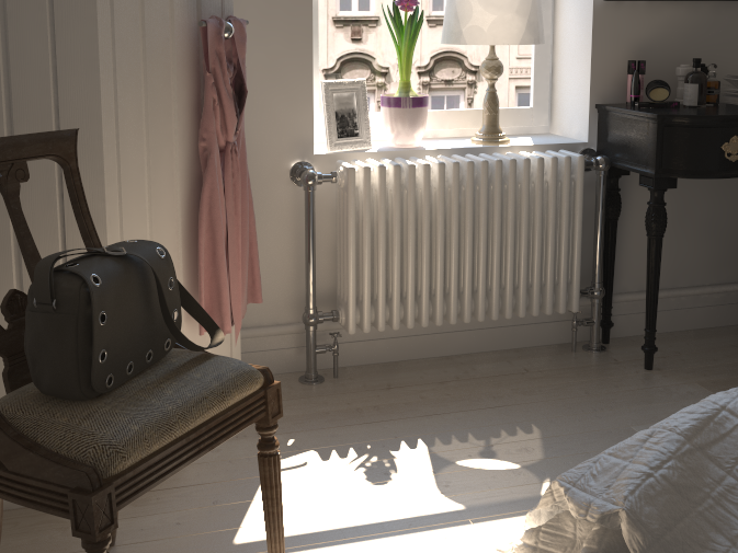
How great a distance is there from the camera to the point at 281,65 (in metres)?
2.86

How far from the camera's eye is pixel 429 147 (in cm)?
312

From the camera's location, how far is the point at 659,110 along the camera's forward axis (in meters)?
3.01

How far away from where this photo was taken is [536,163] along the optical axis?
303cm

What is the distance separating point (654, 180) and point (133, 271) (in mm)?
1813

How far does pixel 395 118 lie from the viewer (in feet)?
10.1

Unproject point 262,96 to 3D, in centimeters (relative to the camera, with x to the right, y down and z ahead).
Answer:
(-32, -54, 287)

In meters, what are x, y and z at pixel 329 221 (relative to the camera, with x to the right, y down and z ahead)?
(-0.12, -0.17, 3.03)

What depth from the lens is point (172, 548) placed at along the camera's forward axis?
6.97 feet

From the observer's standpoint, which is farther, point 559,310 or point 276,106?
point 559,310

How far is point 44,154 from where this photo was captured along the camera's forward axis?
6.23ft

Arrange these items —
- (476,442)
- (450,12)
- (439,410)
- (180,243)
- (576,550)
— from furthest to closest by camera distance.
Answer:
(450,12), (439,410), (476,442), (180,243), (576,550)

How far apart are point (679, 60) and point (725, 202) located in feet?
1.80

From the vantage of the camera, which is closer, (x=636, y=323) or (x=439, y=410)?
(x=439, y=410)

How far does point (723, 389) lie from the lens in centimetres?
300

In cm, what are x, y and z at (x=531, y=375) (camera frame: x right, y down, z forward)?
(51, 31, 311)

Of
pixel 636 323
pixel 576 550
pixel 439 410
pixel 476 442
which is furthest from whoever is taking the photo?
pixel 636 323

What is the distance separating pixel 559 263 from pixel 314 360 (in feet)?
2.79

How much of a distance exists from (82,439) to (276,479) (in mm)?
502

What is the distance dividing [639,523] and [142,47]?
1471 millimetres

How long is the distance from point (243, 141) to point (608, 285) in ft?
4.65

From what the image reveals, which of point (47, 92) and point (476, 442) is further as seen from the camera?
point (476, 442)

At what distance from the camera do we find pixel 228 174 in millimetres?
2480
